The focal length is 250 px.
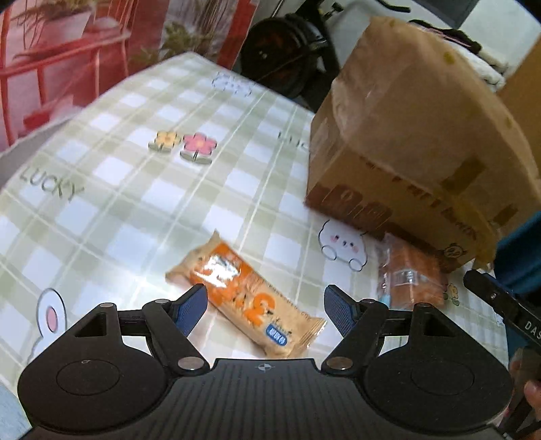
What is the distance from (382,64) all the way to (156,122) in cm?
28.0

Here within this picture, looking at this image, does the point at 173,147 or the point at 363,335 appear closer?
the point at 363,335

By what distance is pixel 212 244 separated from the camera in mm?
217

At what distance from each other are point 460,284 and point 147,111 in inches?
23.76

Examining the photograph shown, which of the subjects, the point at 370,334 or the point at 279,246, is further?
the point at 279,246

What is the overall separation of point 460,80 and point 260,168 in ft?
0.823

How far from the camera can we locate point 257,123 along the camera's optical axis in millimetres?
366

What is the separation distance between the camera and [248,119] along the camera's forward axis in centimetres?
36.1

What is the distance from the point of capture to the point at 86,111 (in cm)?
25.8

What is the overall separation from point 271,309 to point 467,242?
0.300m

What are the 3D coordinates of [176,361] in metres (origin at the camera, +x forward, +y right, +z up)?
(0.059, -0.025, -0.037)

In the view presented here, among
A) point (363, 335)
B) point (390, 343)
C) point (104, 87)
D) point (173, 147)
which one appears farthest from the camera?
point (104, 87)

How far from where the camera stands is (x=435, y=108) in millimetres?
163

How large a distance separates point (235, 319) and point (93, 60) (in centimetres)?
82.4

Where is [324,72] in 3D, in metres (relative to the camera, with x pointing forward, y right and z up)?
(1.009, 0.262, 0.732)

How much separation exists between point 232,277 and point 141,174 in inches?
5.95

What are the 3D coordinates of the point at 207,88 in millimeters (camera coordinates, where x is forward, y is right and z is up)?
(370, -103, 235)

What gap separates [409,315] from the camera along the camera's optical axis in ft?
0.283

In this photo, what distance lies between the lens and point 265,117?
0.383m

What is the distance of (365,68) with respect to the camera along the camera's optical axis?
0.235 meters

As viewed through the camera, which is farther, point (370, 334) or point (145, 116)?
point (145, 116)

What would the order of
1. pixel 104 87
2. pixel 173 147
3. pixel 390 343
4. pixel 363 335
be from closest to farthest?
pixel 363 335 < pixel 390 343 < pixel 173 147 < pixel 104 87

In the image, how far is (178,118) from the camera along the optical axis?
309mm
